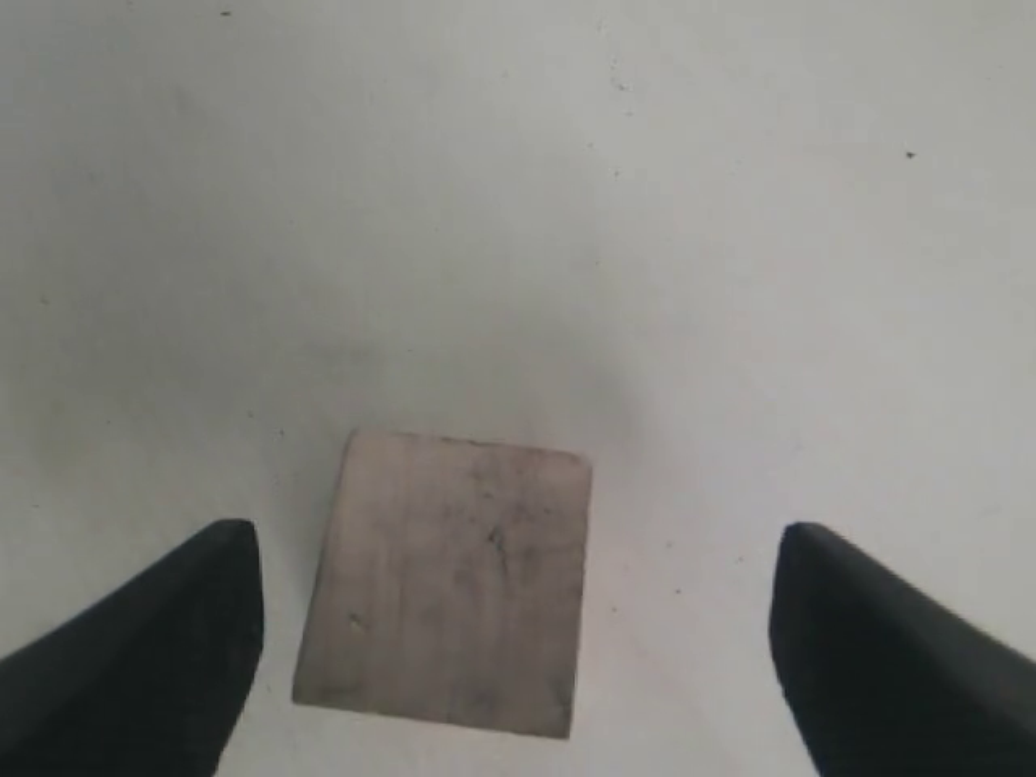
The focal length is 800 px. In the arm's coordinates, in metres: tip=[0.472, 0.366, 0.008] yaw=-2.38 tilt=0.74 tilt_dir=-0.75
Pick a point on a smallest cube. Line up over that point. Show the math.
Smallest cube: at (449, 580)
Spot straight below the gripper: (512, 570)
Gap right in the picture ≈ -0.009 m
Gap up in the picture ≈ -0.002 m
Picture right, in the arm's axes = (cos(yaw), sin(yaw)) = (cos(-2.38), sin(-2.38)) = (-0.724, -0.690)
Picture up, in the arm's axes = (-sin(yaw), cos(yaw)) = (0.690, -0.724)
Move = gap right × picture right + gap up × picture up = -0.009 × (-0.724, -0.690) + (-0.002) × (0.690, -0.724) = (0.005, 0.008) m
New position = tip + move = (0.472, 0.366) + (0.005, 0.008) = (0.477, 0.374) m
Length of the move = √(0.005² + 0.008²) = 0.009 m
Lined up already (within 0.02 m)? 0.009 < 0.02, so yes
